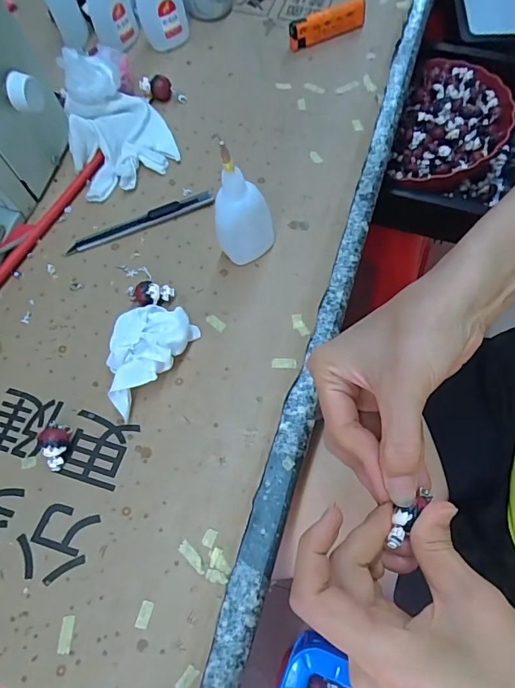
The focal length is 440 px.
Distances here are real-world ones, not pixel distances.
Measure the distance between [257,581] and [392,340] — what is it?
0.18 m

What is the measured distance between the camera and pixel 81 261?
40.2 centimetres

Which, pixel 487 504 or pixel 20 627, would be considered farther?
pixel 487 504

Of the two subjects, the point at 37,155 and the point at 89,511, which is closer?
the point at 89,511

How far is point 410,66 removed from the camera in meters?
0.48

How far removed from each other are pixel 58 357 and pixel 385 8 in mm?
492

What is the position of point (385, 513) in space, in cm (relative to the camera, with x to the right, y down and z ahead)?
(6.4, 8.5, 20.6)

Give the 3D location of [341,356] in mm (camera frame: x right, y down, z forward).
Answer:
(45, 9, 230)

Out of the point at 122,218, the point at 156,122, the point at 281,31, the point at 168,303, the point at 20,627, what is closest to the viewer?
the point at 20,627

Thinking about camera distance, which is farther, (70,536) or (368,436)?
(70,536)

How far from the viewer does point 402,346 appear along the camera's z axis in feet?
0.68

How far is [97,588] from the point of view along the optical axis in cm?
27.9

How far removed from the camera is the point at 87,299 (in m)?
0.38

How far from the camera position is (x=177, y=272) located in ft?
1.26

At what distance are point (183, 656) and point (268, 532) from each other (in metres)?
0.09

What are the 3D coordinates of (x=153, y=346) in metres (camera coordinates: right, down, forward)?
(-0.073, 0.005, 0.321)

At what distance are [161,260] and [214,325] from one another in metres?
0.08

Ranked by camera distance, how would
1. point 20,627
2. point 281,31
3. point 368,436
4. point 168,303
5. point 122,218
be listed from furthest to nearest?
point 281,31 > point 122,218 > point 168,303 > point 20,627 > point 368,436

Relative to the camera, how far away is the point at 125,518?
0.30m

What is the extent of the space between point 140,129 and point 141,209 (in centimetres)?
8.3

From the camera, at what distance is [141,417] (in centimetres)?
33.0

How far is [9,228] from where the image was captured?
41.8cm

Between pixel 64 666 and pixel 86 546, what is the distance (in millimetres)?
70
